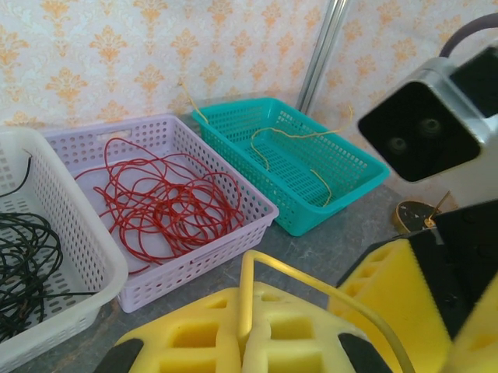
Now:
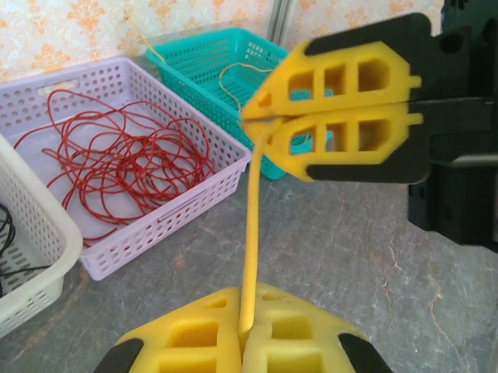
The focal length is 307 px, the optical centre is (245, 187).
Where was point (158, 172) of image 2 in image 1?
[190, 218]
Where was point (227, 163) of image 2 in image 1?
[254, 217]
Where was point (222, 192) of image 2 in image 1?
[247, 243]
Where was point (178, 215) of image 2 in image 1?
[207, 260]
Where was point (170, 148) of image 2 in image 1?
[202, 198]
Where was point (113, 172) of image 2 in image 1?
[151, 214]
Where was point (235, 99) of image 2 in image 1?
[264, 158]
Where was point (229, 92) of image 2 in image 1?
[258, 151]
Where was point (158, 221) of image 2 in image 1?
[190, 263]
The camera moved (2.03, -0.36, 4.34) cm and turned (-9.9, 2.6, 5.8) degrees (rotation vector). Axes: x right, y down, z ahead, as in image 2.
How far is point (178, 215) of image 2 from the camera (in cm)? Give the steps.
Same point in image 1: (207, 260)
Lens distortion: small
With the camera's turn undone = (207, 260) rotated by (9.9, -2.6, -5.8) degrees = (199, 210)
Parallax in x = 199 − 178 = 21 px
Pixels from centre = 199 − 245 = -46 px
Depth = (focal length × move right − pixels from centre × move ahead) / parallax = (307 × 2.03 − (-46) × 4.34) / 21 = (623.21 − (-199.64)) / 21 = 822.85 / 21 = 39.2 cm
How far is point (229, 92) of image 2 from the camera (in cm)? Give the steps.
Same point in image 1: (258, 151)
Lens distortion: small
With the camera's turn undone = (258, 151) rotated by (9.9, -2.6, -5.8) degrees = (238, 95)
Parallax in x = 238 − 229 = 9 px, too small to triangulate
Estimated depth ≈ 67.3 cm
